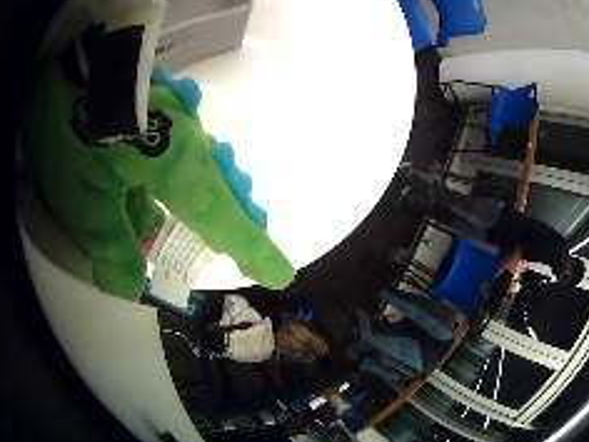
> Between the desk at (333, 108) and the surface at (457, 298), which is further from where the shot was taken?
The surface at (457, 298).
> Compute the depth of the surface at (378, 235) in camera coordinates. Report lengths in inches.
69.3 inches.
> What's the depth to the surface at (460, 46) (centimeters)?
82.5 centimeters.
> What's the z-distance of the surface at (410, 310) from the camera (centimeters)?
111.7 centimeters.
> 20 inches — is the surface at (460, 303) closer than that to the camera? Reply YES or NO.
NO.
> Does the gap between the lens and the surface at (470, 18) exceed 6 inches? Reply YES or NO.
YES.
